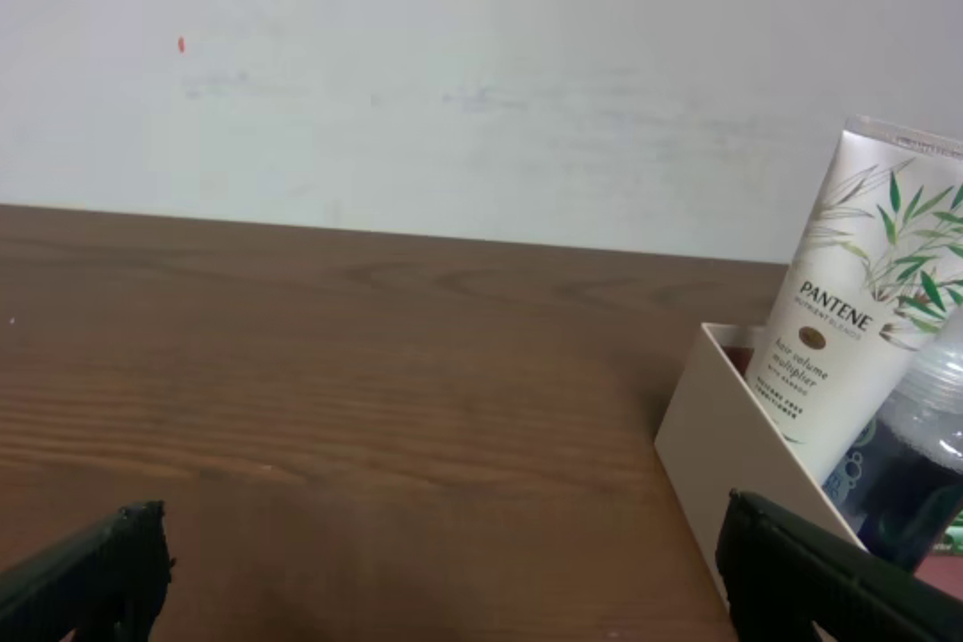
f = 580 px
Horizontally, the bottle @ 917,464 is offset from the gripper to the right.
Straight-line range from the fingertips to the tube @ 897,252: 22.2 cm.
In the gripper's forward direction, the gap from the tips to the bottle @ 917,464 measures 12.1 cm.
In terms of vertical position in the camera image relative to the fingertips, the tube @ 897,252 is further up.
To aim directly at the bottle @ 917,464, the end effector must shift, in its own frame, down.
